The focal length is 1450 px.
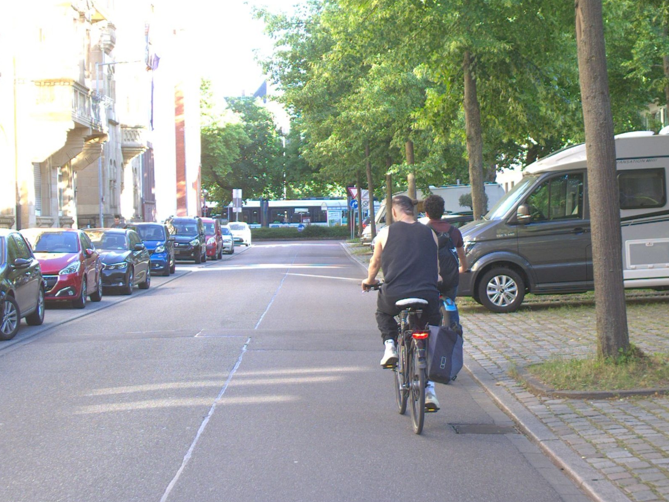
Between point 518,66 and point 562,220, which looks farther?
point 518,66

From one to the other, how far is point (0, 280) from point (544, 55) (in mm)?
10449

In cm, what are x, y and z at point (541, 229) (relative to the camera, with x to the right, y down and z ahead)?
(316, -32, 2209)

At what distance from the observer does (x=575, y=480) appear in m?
8.86

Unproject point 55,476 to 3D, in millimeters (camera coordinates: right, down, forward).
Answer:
(-1713, 1372, 8877)

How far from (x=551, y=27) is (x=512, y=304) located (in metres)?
5.23

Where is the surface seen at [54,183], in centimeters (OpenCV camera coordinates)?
(-807, -193, 4166)

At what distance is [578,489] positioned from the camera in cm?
855

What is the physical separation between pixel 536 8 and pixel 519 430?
14.7 meters

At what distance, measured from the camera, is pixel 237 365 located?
599 inches

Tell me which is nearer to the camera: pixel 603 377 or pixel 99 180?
pixel 603 377

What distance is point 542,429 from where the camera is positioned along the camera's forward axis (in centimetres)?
1082

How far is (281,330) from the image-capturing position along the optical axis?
64.6ft

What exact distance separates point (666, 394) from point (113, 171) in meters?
40.5

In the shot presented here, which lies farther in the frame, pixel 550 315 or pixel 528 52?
pixel 528 52

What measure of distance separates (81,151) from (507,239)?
74.0 feet

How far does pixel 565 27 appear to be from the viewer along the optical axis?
1011 inches

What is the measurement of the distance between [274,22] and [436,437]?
2865 cm

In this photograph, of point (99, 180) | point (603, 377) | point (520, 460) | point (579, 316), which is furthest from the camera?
point (99, 180)

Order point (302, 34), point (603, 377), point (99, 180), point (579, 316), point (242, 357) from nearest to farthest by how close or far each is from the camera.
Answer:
point (603, 377) → point (242, 357) → point (579, 316) → point (302, 34) → point (99, 180)

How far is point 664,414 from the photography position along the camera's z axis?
1120cm

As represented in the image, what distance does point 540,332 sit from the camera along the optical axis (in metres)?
18.4

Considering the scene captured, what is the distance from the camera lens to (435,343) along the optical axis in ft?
33.1
